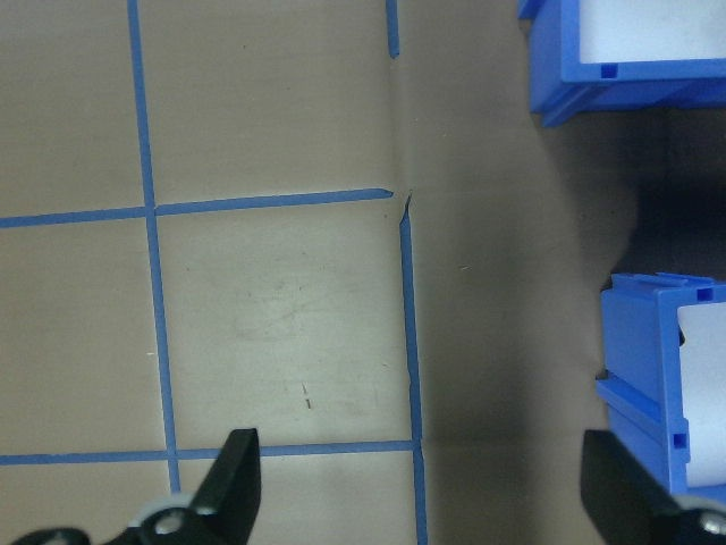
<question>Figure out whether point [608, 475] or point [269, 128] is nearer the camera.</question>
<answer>point [608, 475]</answer>
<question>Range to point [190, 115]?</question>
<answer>487 mm</answer>
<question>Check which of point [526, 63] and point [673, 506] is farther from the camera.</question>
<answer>point [526, 63]</answer>
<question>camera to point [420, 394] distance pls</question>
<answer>489 mm</answer>
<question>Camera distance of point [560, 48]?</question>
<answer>348 mm</answer>
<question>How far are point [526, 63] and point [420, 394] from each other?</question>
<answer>314 mm</answer>
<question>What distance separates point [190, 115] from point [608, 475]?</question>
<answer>469 mm</answer>
